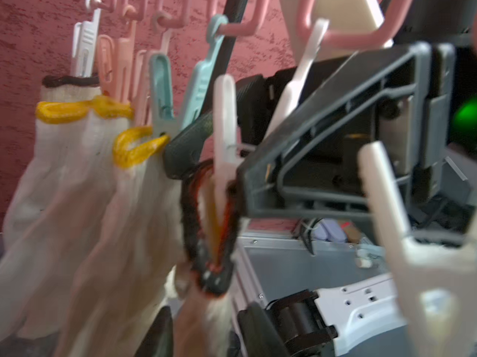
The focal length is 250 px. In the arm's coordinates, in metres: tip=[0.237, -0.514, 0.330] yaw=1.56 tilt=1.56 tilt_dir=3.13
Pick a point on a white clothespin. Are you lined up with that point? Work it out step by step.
White clothespin: at (222, 127)
Going straight down, the gripper lands at: (210, 315)
Error right in the image ≈ -0.012 m (as if seen from straight overhead; perspective puts the point's pixel right of the landing spot)
Error up in the image ≈ 0.026 m
Image right, in the arm's axes = (cos(yaw), sin(yaw)) = (cos(1.56), sin(1.56)) = (0.011, 1.000)
Image up, in the arm's axes = (-sin(yaw), cos(yaw)) = (-1.000, 0.011)
Move = error right · image right + error up · image up = -0.012 · (0.011, 1.000) + 0.026 · (-1.000, 0.011) = (-0.026, -0.012) m
Goal = tip + move = (0.237, -0.514) + (-0.026, -0.012) = (0.211, -0.526) m
Length of the move = √((-0.026)² + (-0.012)²) = 0.029 m
Lined up (within 0.02 m)? 0.029 ≥ 0.02, so no
